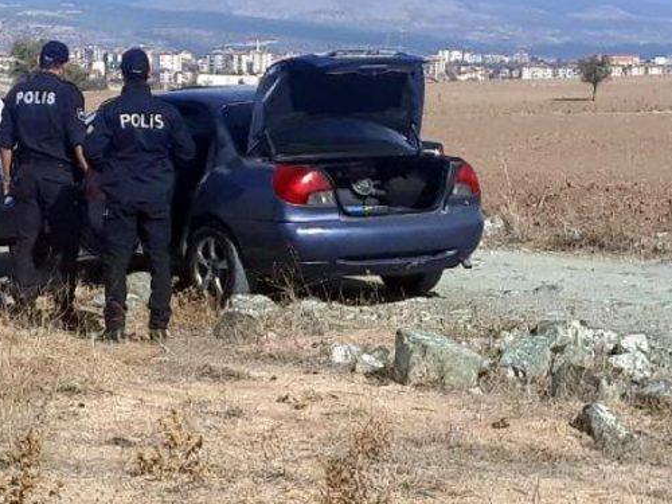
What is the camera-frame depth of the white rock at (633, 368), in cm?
808.6
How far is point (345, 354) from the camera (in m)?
8.62
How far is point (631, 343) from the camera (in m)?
8.51
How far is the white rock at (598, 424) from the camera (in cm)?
668.0
